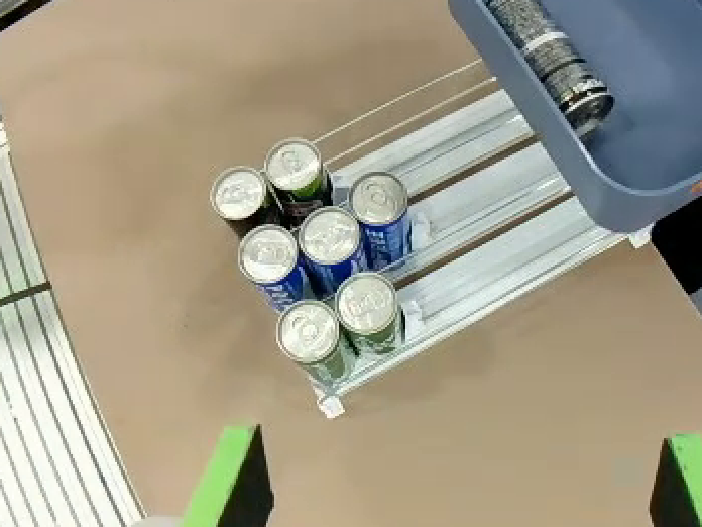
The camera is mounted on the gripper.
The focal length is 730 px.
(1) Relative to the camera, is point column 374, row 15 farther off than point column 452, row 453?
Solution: Yes
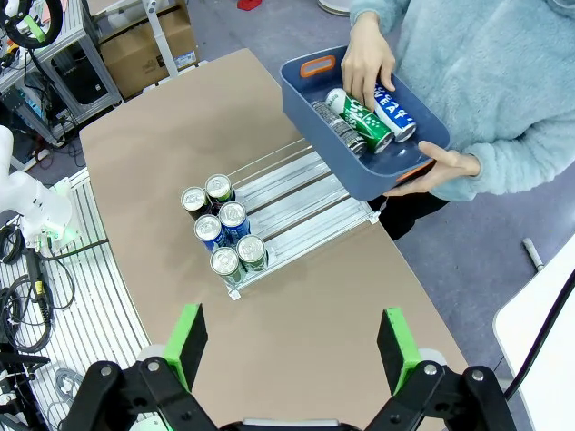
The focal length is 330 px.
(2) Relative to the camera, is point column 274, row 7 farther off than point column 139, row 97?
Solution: Yes
